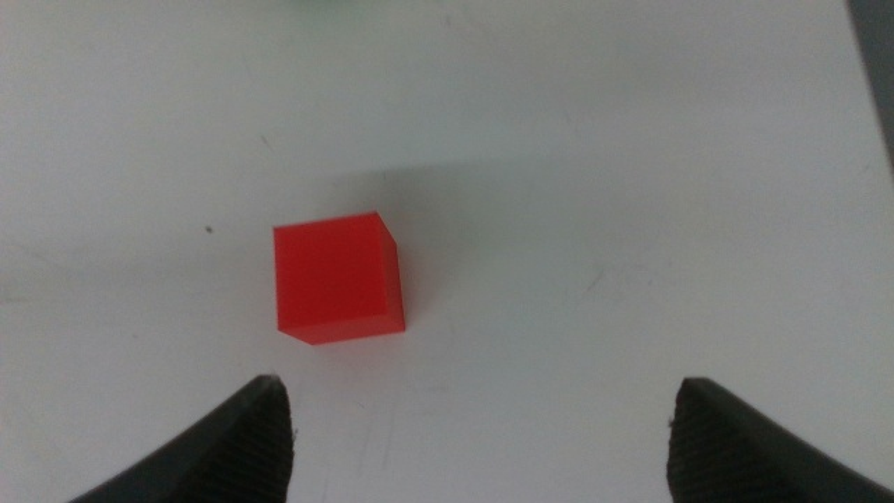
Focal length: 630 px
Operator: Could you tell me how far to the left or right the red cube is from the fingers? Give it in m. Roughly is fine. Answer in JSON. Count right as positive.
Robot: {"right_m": -0.05}
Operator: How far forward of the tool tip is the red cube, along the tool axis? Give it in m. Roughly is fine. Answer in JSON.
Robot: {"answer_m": 0.15}
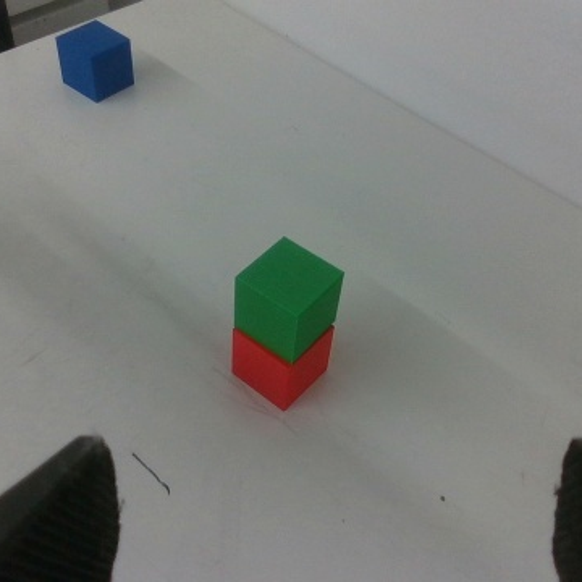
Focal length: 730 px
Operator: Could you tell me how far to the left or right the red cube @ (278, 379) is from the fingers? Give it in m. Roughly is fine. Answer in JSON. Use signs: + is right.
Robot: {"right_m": -0.02}
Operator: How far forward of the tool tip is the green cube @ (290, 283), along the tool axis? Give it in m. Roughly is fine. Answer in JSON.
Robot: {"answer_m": 0.33}
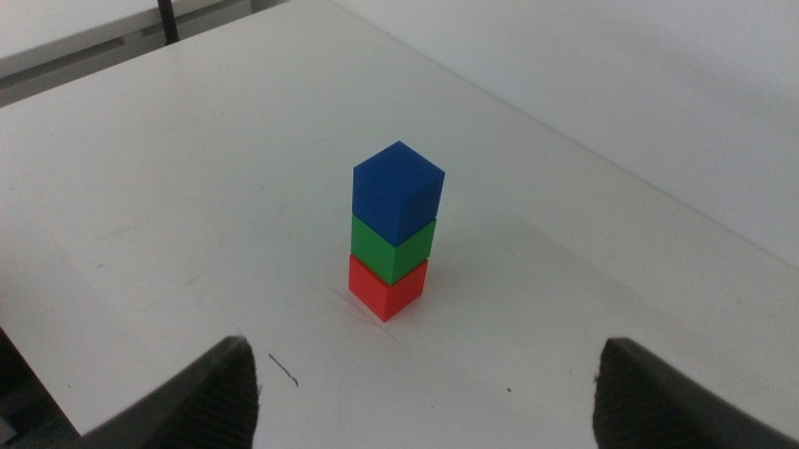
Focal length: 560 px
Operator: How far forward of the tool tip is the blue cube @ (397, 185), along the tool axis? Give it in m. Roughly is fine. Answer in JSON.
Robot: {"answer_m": 0.30}
